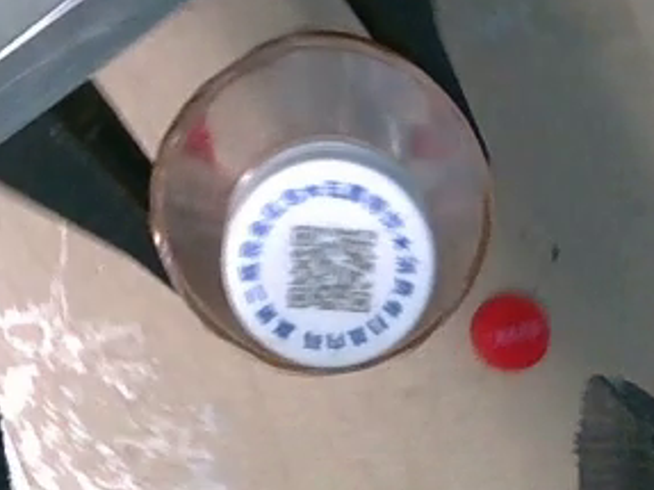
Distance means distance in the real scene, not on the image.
From the spot at pixel (630,190) to the spot at pixel (388,313) it is 29.2 centimetres.
The distance from the spot at pixel (213,62) to the spot at pixel (504,379) is 17.8 centimetres.
Seen from the camera, the spot at pixel (388,313) lies at a depth of 12.4 centimetres.
Of the pair the spot at pixel (381,226) and the spot at pixel (630,190), the one farther out is the spot at pixel (630,190).
From the spot at pixel (381,226) to the spot at pixel (121,456) it is 26.3 centimetres.
From where the picture was taken, the spot at pixel (142,60) is about 37.7 centimetres away.
Along the camera's viewing axis, the spot at pixel (213,62) is 38.0 centimetres out.
In camera coordinates, the spot at pixel (504,379) has a depth of 37.1 centimetres.
